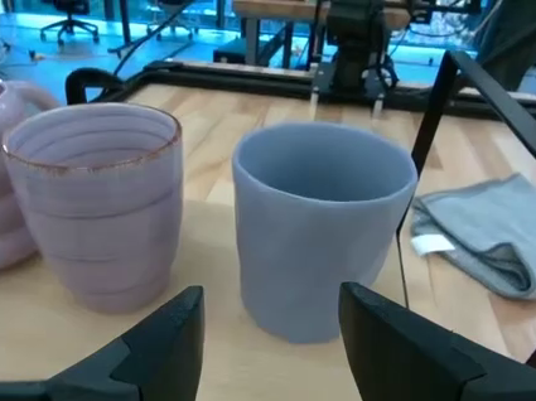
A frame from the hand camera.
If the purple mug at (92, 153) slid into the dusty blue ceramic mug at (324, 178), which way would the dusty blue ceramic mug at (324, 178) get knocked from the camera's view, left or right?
right
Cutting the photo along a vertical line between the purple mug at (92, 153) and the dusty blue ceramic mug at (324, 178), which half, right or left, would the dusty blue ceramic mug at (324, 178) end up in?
right
